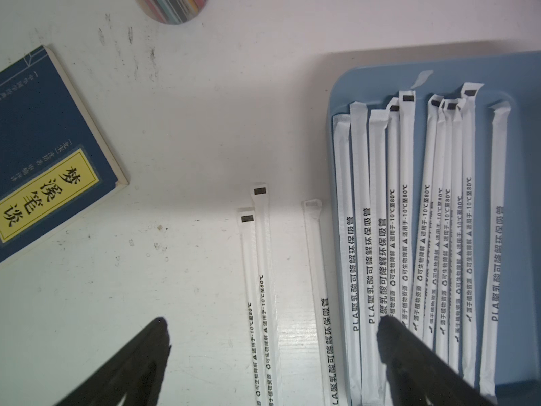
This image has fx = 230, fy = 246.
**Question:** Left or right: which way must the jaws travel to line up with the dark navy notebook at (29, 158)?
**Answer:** left

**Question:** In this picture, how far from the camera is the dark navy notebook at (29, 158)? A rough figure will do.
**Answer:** 188 millimetres

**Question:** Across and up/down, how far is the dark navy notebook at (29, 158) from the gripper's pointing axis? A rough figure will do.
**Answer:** left: 207 millimetres / up: 32 millimetres

